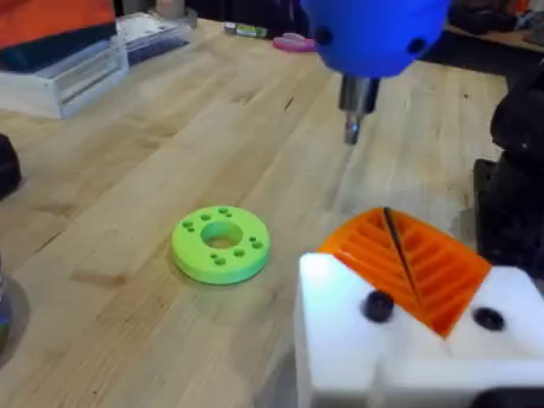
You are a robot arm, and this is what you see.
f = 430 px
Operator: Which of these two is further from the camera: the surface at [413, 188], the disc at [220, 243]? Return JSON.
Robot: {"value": "surface at [413, 188]"}
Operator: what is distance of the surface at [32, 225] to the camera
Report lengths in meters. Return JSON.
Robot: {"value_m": 0.41}
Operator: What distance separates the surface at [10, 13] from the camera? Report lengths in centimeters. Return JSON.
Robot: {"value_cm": 53}
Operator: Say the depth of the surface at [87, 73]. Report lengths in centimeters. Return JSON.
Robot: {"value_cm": 63}
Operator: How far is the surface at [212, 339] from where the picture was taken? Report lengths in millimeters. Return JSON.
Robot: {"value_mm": 325}
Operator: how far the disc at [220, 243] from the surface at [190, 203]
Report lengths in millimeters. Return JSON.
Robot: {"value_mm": 76}
